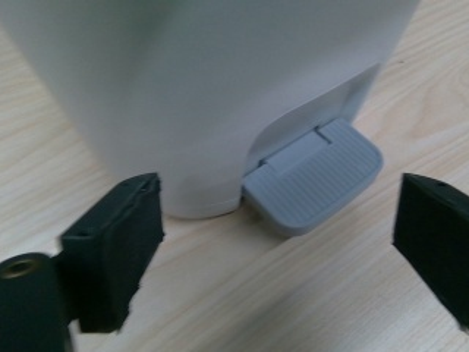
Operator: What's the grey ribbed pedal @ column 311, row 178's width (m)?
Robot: 0.040
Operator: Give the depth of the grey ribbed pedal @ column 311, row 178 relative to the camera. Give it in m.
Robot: 0.151
